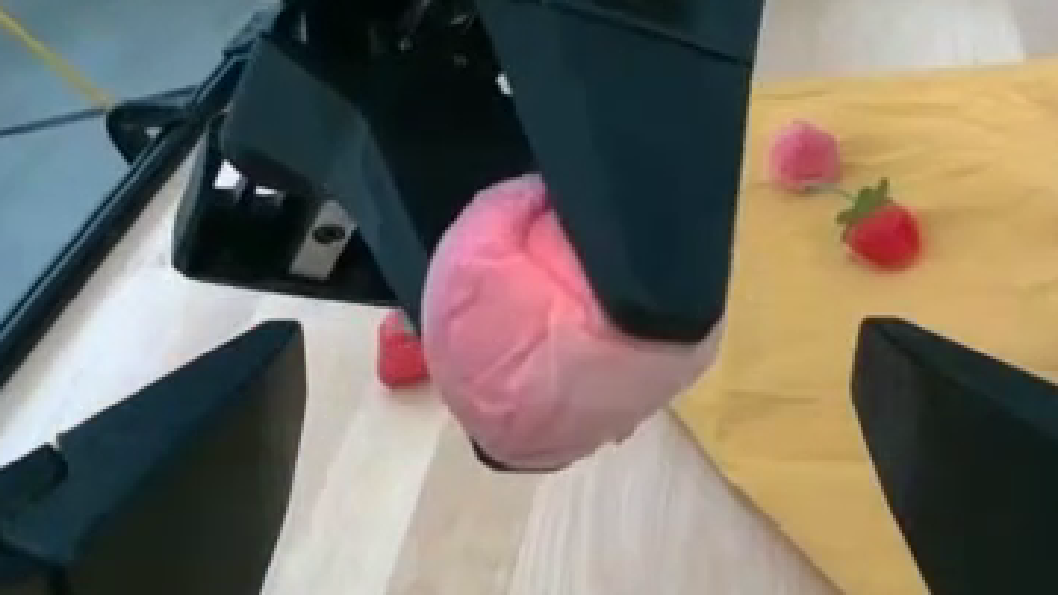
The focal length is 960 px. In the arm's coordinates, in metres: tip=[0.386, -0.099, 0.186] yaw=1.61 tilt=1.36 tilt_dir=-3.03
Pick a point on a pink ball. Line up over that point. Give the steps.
Pink ball: pixel (555, 384)
Going straight down, the gripper lands at: (587, 367)
Error right in the picture: about -0.002 m
Error up in the picture: about -0.013 m
Picture right, in the arm's axes = (cos(yaw), sin(yaw)) = (cos(1.61), sin(1.61)) = (-0.039, 0.999)
Picture up, in the arm's axes = (-sin(yaw), cos(yaw)) = (-0.999, -0.039)
Move = error right * picture right + error up * picture up = -0.002 * (-0.039, 0.999) + (-0.013) * (-0.999, -0.039) = (0.013, -0.001) m
Target = tip + move = (0.386, -0.099) + (0.013, -0.001) = (0.399, -0.100) m
Length of the move = sqrt(0.013^2 + (-0.001)^2) = 0.013 m
Already lined up (within 0.02 m)? 0.013 < 0.02, so yes
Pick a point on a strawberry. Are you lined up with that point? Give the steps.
Strawberry: pixel (882, 237)
Going straight down, the gripper lands at: (587, 367)
Error right in the picture: about 0.082 m
Error up in the picture: about 0.210 m
Picture right, in the arm's axes = (cos(yaw), sin(yaw)) = (cos(1.61), sin(1.61)) = (-0.039, 0.999)
Picture up, in the arm's axes = (-sin(yaw), cos(yaw)) = (-0.999, -0.039)
Move = error right * picture right + error up * picture up = 0.082 * (-0.039, 0.999) + 0.210 * (-0.999, -0.039) = (-0.213, 0.074) m
Target = tip + move = (0.386, -0.099) + (-0.213, 0.074) = (0.173, -0.025) m
Length of the move = sqrt((-0.213)^2 + 0.074^2) = 0.225 m
Lined up (within 0.02 m)? 0.225 >= 0.02, so no
